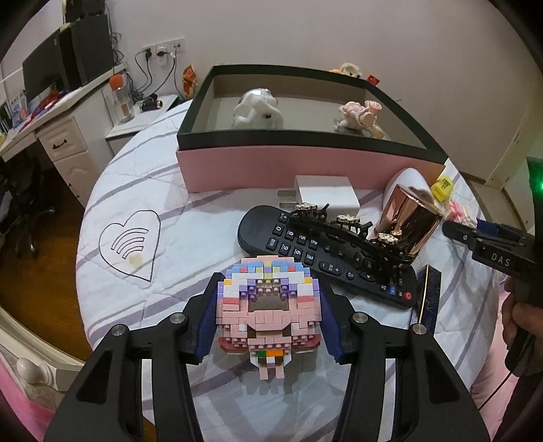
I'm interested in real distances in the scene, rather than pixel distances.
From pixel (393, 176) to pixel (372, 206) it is 0.042m.
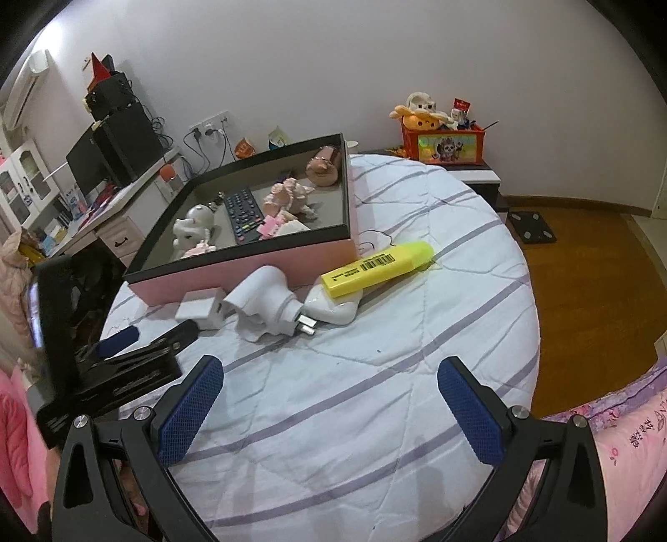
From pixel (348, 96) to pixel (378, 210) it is 0.965m.
